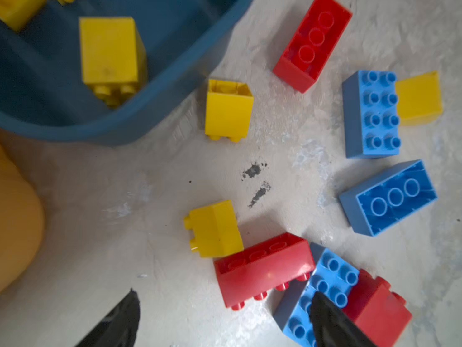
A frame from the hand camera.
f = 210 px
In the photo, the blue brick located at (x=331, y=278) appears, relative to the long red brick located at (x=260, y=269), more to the right.
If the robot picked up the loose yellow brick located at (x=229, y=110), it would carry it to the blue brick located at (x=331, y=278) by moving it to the right in the frame.
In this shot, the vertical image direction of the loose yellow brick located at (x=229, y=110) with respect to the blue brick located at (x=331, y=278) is up.
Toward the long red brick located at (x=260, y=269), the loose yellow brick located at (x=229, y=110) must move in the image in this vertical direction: down.
